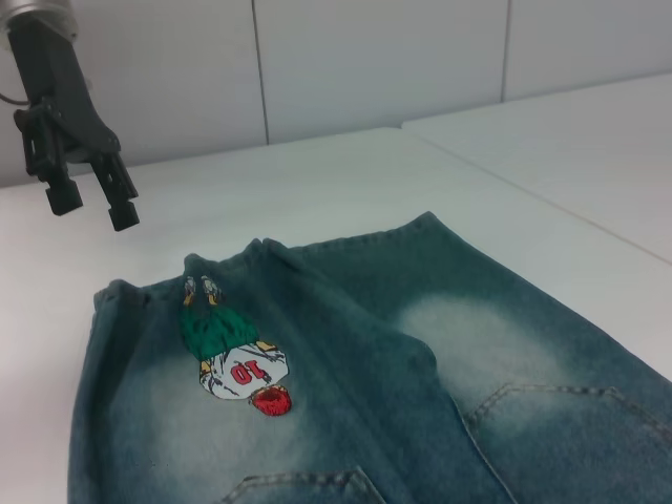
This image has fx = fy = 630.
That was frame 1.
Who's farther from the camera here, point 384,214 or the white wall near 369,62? The white wall near 369,62
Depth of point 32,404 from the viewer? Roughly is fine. 0.41 m
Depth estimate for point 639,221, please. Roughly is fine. 0.60 m
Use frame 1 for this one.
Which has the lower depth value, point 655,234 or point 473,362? Point 473,362
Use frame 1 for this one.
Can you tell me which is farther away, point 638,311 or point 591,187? Point 591,187
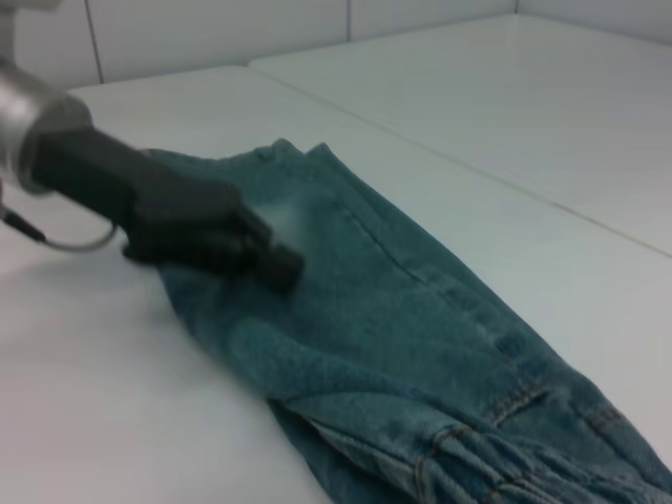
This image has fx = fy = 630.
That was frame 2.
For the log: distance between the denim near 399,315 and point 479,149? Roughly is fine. 0.30 m
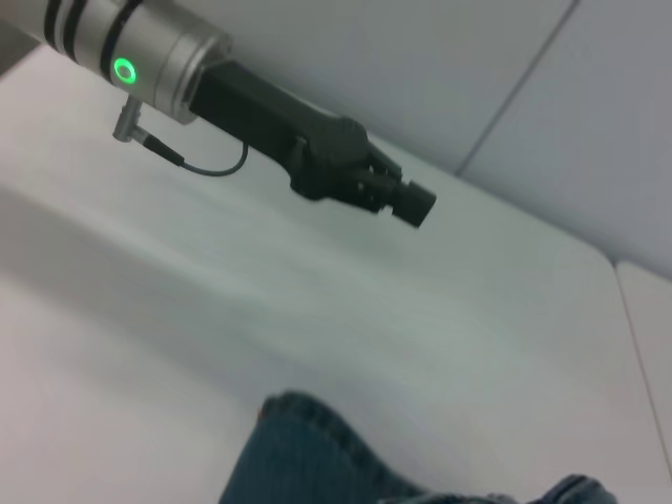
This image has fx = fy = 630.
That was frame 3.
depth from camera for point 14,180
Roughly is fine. 0.41 m
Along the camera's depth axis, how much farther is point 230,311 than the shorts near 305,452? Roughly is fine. 0.06 m
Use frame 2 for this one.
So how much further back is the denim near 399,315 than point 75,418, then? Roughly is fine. 0.06 m
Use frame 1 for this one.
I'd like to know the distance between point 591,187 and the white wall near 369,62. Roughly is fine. 0.36 m
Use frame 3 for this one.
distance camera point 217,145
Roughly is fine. 0.52 m
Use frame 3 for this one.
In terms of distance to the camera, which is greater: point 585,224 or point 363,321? Point 585,224
